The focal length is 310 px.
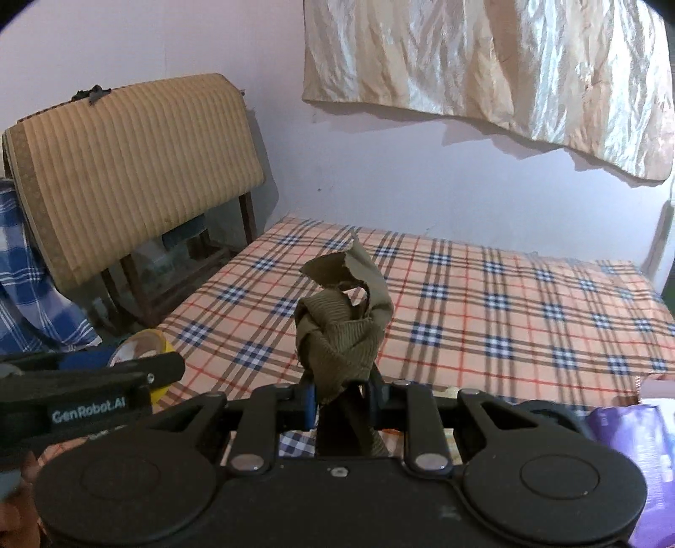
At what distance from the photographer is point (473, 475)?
4.9cm

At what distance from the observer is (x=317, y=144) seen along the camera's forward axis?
1025 millimetres

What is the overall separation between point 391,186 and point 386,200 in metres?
0.057

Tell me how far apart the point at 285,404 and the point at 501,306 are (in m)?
0.419

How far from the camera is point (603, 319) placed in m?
0.375

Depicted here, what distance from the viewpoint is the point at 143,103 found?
59.3 centimetres

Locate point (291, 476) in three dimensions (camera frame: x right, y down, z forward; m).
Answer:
(-0.009, 0.034, 0.052)

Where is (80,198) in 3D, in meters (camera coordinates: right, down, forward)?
(-0.605, -0.228, 0.520)

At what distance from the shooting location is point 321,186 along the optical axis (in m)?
1.109

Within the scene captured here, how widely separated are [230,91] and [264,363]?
0.902 meters

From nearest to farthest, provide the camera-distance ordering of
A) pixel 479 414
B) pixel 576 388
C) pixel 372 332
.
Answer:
pixel 479 414 < pixel 372 332 < pixel 576 388

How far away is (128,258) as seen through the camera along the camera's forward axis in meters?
0.734

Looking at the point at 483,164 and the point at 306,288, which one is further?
the point at 483,164

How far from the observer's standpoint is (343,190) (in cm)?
108.8

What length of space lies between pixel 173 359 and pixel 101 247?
66.7cm

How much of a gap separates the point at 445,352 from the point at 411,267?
0.641ft

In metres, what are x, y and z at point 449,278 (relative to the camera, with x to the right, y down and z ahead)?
(0.176, -0.029, 0.486)

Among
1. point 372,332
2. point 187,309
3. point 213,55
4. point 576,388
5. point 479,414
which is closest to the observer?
point 479,414

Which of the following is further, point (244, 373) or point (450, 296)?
point (450, 296)

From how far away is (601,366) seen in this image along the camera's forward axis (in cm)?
30.7

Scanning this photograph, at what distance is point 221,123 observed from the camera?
80.6cm

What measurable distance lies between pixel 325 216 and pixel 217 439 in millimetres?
1150

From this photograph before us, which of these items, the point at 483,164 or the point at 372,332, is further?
the point at 483,164
